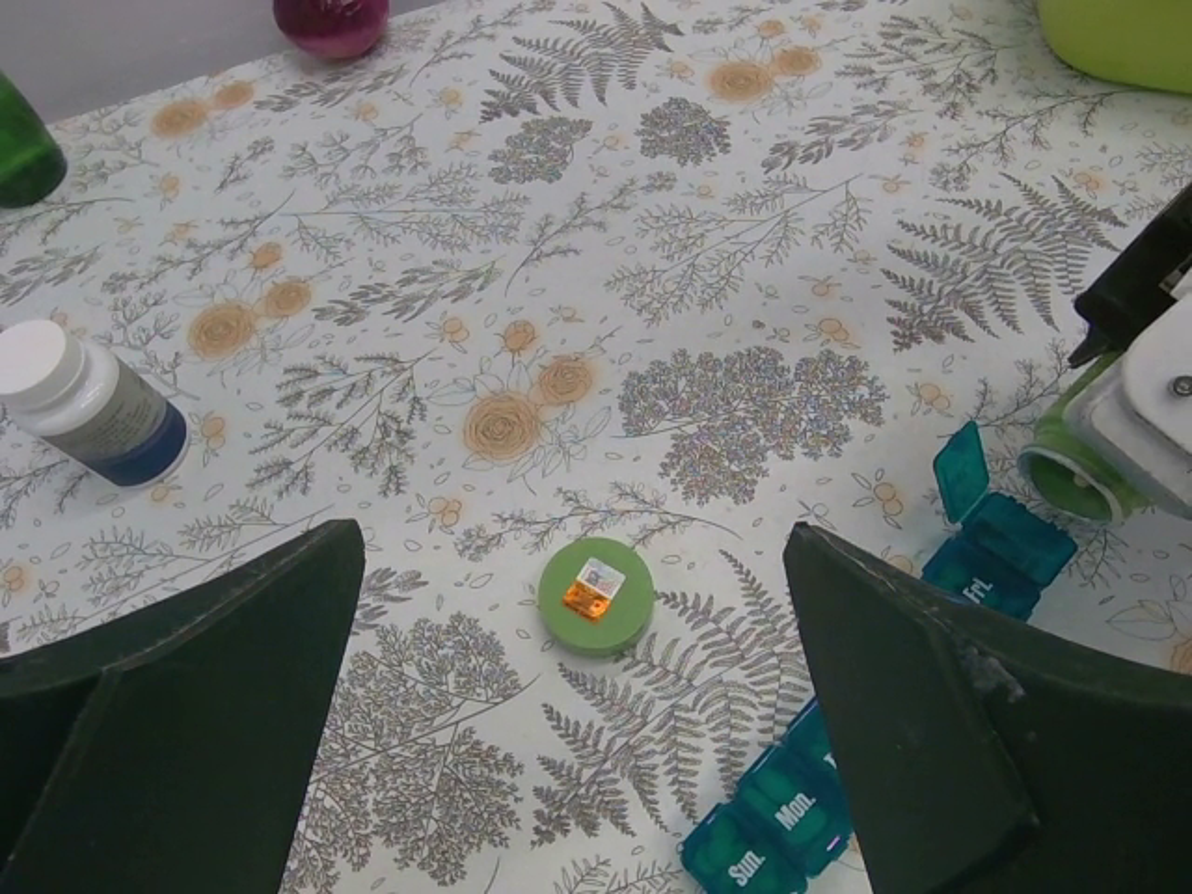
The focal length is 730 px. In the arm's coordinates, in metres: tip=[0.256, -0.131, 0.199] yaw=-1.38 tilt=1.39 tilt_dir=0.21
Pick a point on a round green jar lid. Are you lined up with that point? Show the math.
Round green jar lid: pixel (602, 637)
Going straight down, the gripper lands at: (604, 704)
Offset right in the image ~ 0.000 m
Offset up in the image ~ 0.023 m
Image right, in the arm's axes = (cos(yaw), sin(yaw)) = (cos(-1.38), sin(-1.38)) = (0.190, -0.982)
Image up, in the arm's axes = (-sin(yaw), cos(yaw)) = (0.982, 0.190)
Move = offset right * image right + offset up * image up = 0.000 * (0.190, -0.982) + 0.023 * (0.982, 0.190) = (0.023, 0.004) m
Goal = tip + move = (0.256, -0.131) + (0.023, 0.004) = (0.279, -0.127) m
Distance to move = sqrt(0.023**2 + 0.004**2) = 0.023 m
Lined up (within 0.02 m)? 0.023 >= 0.02, so no
